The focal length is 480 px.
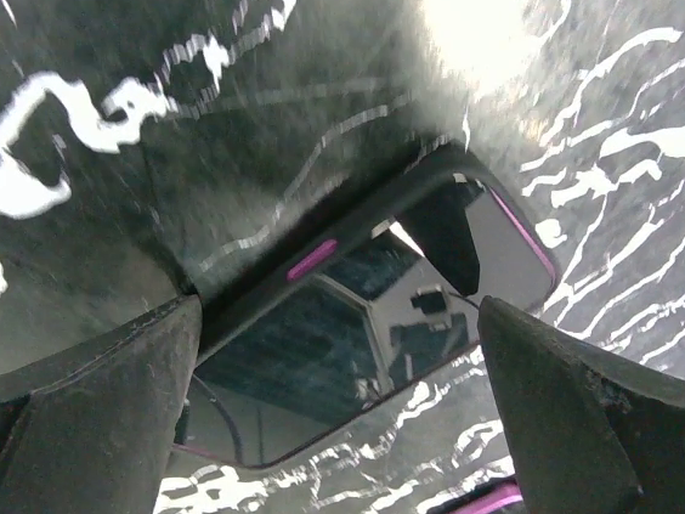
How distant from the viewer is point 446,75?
11.5 centimetres

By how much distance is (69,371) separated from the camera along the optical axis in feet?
0.277

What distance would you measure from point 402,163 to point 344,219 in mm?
22

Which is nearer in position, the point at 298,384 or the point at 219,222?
the point at 219,222

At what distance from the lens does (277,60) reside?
10.6 centimetres

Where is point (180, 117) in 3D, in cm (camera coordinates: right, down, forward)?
(-3.8, -3.3, 11.1)

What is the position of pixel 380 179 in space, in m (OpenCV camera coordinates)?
(0.011, -0.022, 0.132)

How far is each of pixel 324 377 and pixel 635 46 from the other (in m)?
0.134

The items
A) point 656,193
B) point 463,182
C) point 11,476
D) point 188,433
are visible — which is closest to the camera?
point 11,476

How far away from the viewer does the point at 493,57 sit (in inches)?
4.49

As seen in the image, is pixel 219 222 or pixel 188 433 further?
pixel 188 433

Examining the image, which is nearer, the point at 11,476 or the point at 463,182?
the point at 11,476

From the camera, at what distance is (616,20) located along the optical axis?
11.3 centimetres

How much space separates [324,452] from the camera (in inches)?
8.96

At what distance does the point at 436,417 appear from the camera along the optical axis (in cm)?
22.5

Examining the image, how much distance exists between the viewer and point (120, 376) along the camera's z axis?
0.317 feet

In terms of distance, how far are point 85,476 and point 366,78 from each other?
3.95 inches

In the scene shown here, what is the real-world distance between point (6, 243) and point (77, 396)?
6.8 cm

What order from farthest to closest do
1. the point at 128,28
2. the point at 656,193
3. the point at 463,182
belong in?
the point at 656,193 → the point at 463,182 → the point at 128,28

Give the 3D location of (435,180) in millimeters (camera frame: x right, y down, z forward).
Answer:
(24, -20, 124)

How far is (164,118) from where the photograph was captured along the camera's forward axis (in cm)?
11.1

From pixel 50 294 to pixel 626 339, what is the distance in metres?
0.224

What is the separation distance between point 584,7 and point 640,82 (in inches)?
1.19
